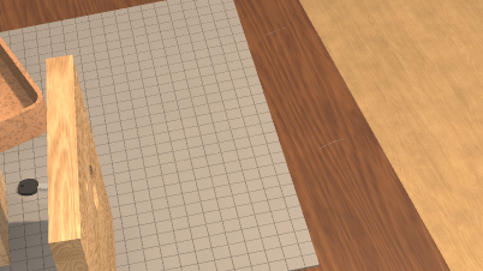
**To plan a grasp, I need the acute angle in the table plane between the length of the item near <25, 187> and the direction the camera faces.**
80 degrees.

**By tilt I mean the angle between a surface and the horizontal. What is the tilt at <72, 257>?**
90 degrees.

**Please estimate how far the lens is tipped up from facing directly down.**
48 degrees.

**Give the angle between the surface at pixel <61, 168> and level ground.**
0 degrees.

